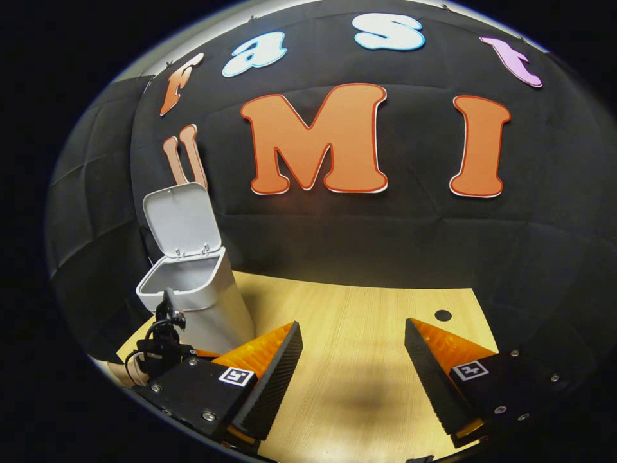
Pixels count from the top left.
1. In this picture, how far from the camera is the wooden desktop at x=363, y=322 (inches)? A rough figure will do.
20 in
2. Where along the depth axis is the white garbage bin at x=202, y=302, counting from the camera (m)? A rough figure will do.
0.32 m
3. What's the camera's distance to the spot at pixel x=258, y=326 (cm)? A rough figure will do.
54 cm
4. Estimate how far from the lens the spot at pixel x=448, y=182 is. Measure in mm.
393 mm
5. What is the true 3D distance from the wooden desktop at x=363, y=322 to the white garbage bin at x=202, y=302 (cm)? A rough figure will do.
41 cm
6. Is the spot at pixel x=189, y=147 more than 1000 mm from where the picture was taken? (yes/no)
No
